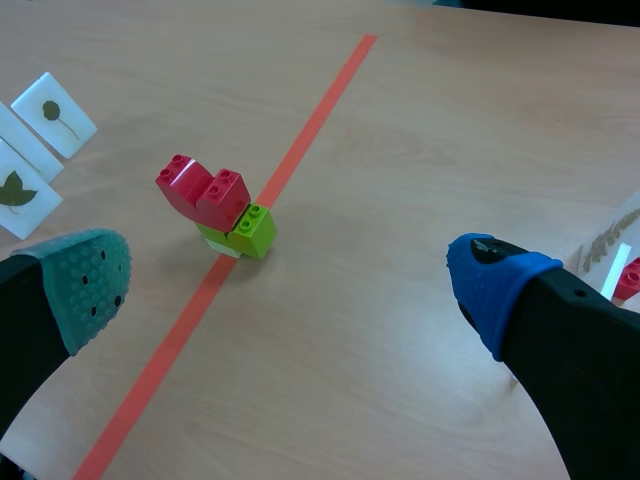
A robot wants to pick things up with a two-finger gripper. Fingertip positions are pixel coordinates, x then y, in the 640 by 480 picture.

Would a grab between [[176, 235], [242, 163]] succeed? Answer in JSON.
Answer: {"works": true}

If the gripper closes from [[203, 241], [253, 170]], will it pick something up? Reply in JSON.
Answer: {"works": true}

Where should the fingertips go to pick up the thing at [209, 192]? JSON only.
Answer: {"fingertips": [[171, 218], [251, 179]]}

